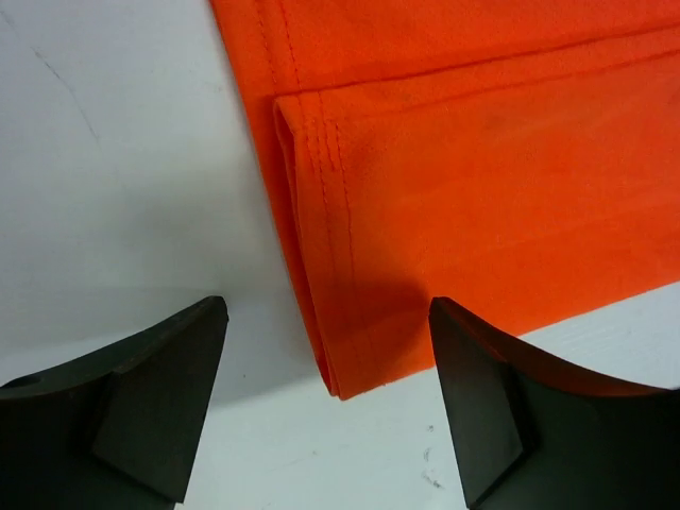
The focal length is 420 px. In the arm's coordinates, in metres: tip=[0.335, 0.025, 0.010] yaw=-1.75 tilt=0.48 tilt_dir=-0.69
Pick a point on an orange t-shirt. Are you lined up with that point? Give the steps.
Orange t-shirt: at (473, 151)
Where the gripper would land: (325, 306)
Offset right in the picture ~ 0.053 m
Offset up in the picture ~ 0.052 m
Picture right, in the arm's axes = (cos(yaw), sin(yaw)) = (cos(-1.75), sin(-1.75)) = (-0.178, -0.984)
Picture up, in the arm's axes = (-sin(yaw), cos(yaw)) = (0.984, -0.178)
Move = offset right * picture right + offset up * picture up = 0.053 * (-0.178, -0.984) + 0.052 * (0.984, -0.178) = (0.042, -0.061) m
New position = tip + move = (0.335, 0.025) + (0.042, -0.061) = (0.377, -0.036) m
Distance to move = sqrt(0.042**2 + (-0.061)**2) = 0.074 m
Lined up (within 0.02 m)? 0.074 >= 0.02, so no
